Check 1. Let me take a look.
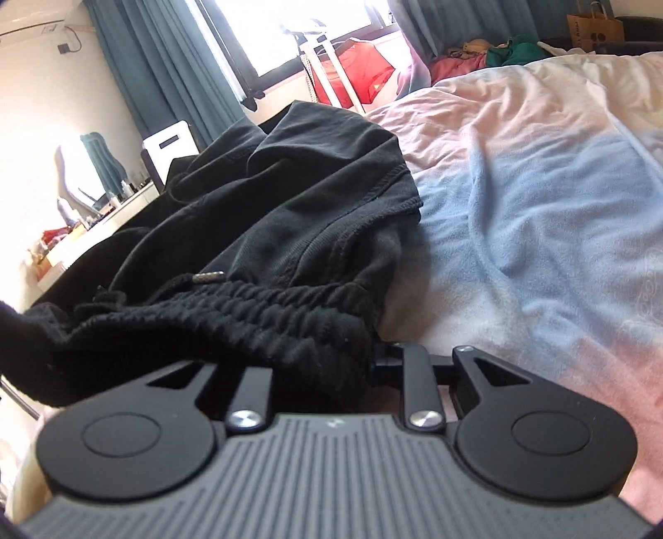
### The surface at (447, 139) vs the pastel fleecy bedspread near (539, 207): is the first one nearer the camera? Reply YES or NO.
NO

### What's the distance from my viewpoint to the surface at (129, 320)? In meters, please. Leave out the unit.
0.100

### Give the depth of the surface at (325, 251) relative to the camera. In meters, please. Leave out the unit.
0.146

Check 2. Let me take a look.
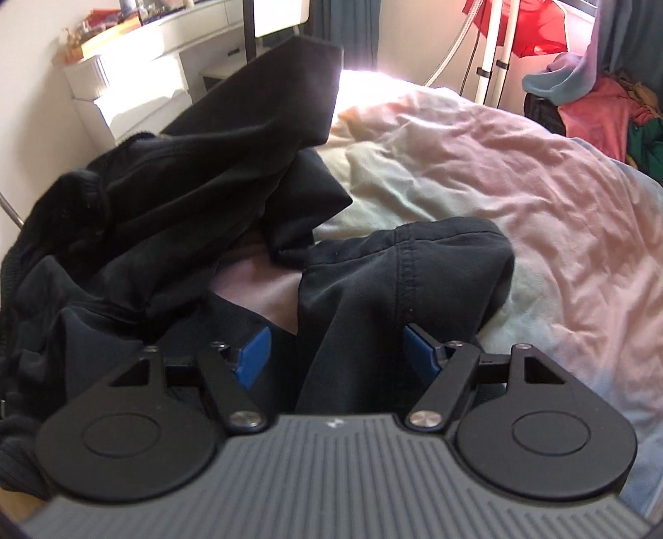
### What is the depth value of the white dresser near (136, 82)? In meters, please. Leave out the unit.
0.776

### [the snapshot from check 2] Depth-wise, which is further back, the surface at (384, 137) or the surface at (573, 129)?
surface at (573, 129)

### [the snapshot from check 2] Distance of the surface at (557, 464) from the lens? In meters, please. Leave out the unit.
0.037

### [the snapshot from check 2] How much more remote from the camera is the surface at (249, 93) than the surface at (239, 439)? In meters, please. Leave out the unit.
0.181

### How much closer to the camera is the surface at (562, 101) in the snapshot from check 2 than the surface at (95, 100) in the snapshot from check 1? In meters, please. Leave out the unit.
0.580

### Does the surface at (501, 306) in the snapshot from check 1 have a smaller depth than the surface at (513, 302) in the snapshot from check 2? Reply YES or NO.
YES

